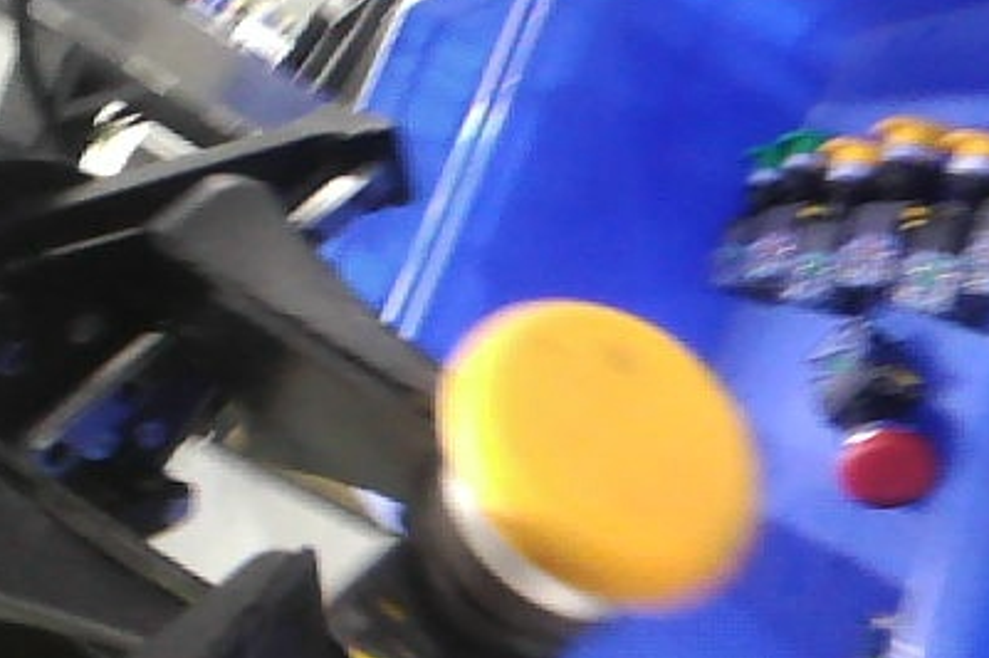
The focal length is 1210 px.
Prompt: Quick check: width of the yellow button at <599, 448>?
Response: Approx. 0.041 metres

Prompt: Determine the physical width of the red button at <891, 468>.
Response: Approx. 0.036 metres

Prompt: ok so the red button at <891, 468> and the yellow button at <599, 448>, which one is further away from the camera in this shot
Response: The red button

